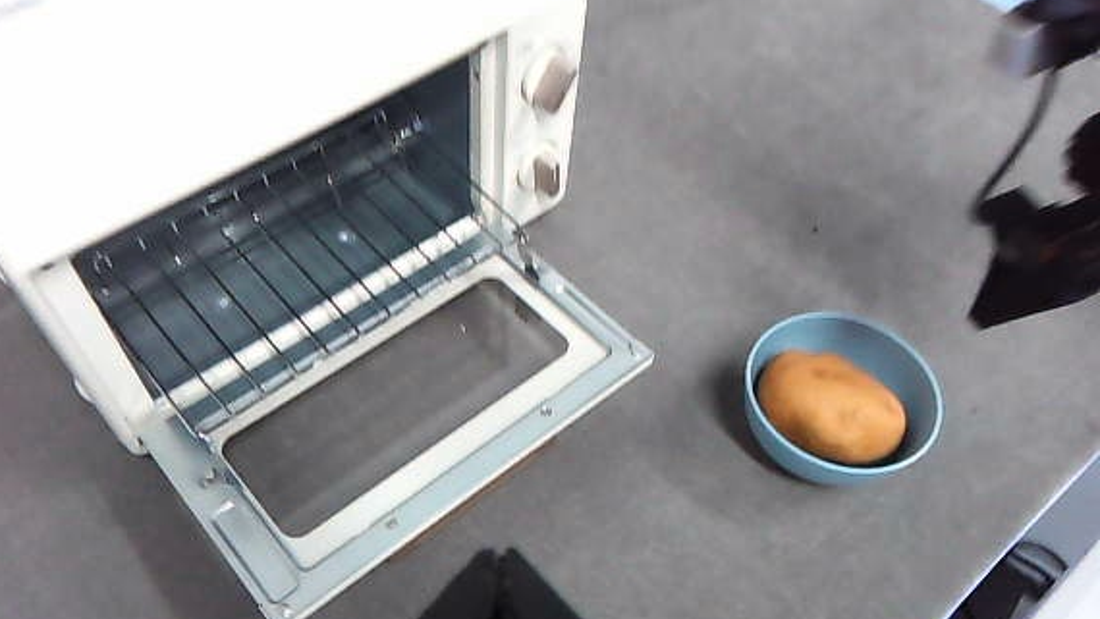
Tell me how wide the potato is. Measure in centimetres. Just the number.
6.4
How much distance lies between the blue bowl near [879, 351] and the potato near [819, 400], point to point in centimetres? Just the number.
7.0
